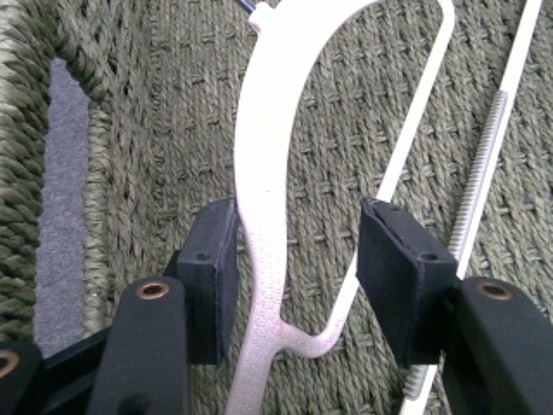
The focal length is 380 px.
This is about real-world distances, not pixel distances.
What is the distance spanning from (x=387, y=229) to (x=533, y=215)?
0.14m

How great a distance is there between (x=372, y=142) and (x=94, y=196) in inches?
5.37

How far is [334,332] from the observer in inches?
6.49

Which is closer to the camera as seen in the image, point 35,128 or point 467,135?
point 35,128

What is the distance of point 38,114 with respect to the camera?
81mm

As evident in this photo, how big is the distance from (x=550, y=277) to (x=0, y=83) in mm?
215

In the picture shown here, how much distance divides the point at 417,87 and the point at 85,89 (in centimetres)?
16.4

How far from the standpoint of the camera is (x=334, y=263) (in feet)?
0.58

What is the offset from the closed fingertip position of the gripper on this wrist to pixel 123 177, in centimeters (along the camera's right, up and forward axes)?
(-6.2, 1.9, 2.4)

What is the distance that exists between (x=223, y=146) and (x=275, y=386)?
0.386 feet

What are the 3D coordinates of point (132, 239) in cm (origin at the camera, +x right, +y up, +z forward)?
(-5.5, -1.2, 14.0)

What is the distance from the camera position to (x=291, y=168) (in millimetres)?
192

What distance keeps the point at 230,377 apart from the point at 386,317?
0.10 m

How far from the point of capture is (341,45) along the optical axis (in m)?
0.21

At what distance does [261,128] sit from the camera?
0.08 meters

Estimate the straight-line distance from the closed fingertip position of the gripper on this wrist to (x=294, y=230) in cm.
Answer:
6.8

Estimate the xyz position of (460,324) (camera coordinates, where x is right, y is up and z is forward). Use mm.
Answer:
(32, -21, 67)

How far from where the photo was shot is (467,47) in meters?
0.21

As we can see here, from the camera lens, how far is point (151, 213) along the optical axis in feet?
0.57

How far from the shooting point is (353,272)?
0.18m

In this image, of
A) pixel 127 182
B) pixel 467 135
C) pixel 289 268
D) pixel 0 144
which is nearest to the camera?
pixel 0 144

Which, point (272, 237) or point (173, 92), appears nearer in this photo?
point (272, 237)

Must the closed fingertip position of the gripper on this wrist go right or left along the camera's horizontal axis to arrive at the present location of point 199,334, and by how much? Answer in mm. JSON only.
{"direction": "left", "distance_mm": 20}

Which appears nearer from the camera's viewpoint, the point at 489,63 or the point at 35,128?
the point at 35,128

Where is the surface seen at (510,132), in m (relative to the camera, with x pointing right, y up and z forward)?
(0.121, 0.039, 0.198)

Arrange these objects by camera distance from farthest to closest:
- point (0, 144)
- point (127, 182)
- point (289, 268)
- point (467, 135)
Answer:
point (467, 135), point (289, 268), point (127, 182), point (0, 144)

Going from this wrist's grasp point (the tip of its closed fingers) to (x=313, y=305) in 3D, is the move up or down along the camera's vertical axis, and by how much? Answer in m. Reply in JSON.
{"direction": "down", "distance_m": 0.037}
